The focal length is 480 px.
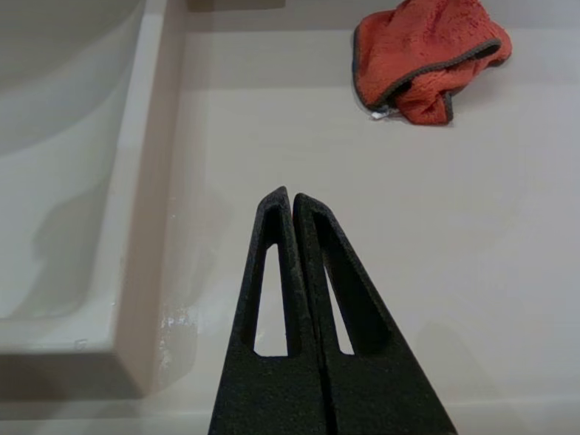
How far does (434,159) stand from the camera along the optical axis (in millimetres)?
326

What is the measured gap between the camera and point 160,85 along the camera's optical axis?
300mm

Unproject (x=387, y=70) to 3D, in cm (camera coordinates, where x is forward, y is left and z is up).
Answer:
(34.1, -6.9, 10.4)

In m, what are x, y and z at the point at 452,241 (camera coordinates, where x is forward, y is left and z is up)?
(0.288, -0.097, -0.014)

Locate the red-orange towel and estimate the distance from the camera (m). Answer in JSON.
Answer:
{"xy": [426, 71], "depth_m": 0.328}

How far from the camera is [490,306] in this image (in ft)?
0.864

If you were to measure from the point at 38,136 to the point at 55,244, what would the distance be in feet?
0.436

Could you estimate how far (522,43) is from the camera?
1.325 ft

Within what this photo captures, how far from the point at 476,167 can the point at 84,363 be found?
26.6 centimetres

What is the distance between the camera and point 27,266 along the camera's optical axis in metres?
0.295

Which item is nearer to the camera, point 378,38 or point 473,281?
point 473,281

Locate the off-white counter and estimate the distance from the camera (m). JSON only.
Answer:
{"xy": [451, 239], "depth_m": 0.289}

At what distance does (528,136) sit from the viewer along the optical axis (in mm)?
340

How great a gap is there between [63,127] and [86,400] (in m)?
0.239

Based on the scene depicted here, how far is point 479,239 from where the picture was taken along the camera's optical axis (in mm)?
289

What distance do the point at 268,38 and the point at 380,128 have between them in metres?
0.135

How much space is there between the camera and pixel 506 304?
26.5cm
